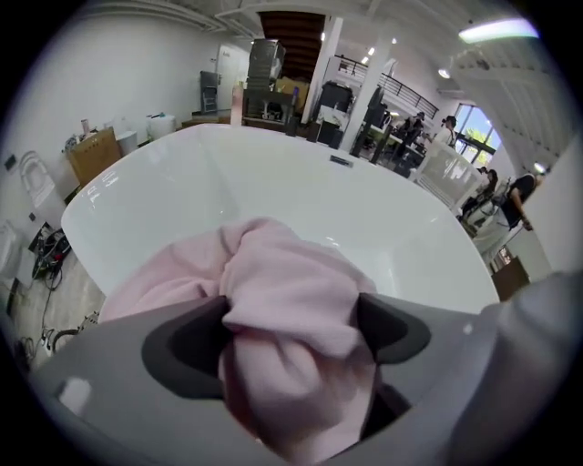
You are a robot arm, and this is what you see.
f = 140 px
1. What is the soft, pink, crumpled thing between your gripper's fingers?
It is a pink cloth.
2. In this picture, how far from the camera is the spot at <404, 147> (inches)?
Approximately 85.1 inches.
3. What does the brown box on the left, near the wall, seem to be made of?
Cardboard
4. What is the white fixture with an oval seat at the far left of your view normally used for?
It is a toilet, normally used for bodily waste.
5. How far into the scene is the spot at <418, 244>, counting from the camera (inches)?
Around 26.5 inches.
